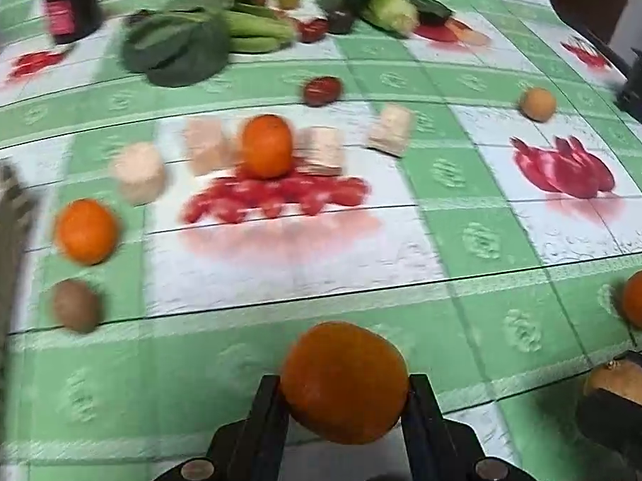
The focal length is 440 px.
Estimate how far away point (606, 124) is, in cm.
31.7
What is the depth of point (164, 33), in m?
0.27
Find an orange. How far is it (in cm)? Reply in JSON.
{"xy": [342, 378], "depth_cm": 10.0}
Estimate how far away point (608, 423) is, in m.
0.12
